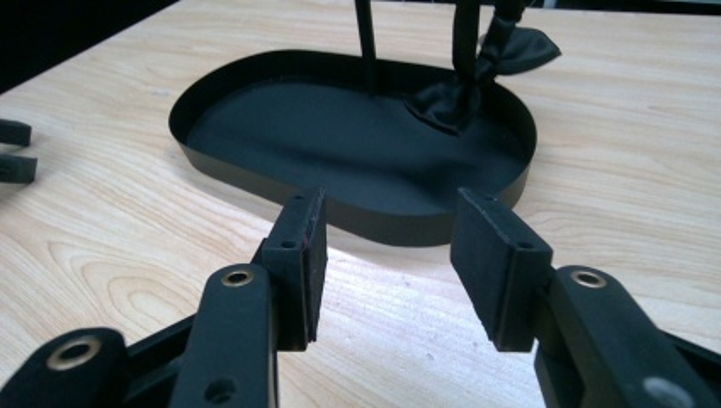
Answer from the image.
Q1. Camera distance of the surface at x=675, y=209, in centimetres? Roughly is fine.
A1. Maybe 21 cm.

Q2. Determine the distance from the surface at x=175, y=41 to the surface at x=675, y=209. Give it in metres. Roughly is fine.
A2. 0.57 m or so.

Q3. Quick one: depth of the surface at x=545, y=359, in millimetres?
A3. The camera is 68 mm from the surface at x=545, y=359.

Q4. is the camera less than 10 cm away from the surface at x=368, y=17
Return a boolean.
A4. False

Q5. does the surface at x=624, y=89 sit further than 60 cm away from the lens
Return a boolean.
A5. False

